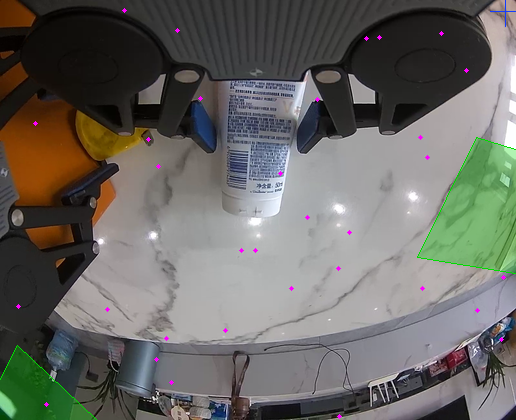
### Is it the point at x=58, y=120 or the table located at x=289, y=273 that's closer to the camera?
It's the point at x=58, y=120.

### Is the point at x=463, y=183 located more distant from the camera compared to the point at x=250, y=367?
No

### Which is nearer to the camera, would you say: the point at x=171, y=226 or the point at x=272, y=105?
The closer one is the point at x=272, y=105.

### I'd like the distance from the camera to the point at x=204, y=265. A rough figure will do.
9 in, roughly.

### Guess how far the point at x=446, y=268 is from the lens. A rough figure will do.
Approximately 10 in.

